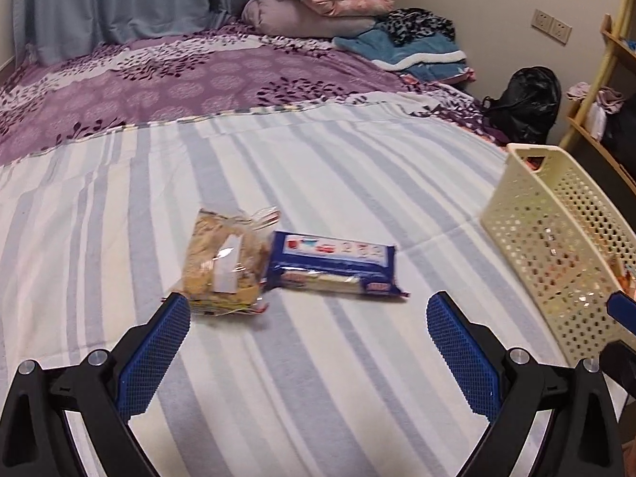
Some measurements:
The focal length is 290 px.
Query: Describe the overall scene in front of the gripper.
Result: Two wrapped packages lie side by side on a bed with a striped cover, between the gripper's two fingers. Purple patterned bedding, pillows and folded fabric are at the far end, and a cream perforated basket stands on the right.
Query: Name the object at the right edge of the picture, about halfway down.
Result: It is a cream-coloured plastic basket with holes in its sides.
Query: The blue biscuit pack at x=333, y=266 — real length? Answer in millimeters.
Result: 105mm
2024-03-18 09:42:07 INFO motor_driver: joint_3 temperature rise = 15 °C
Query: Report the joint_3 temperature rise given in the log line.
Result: 15 °C
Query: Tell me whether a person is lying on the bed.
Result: No, nobody is lying on the bed.
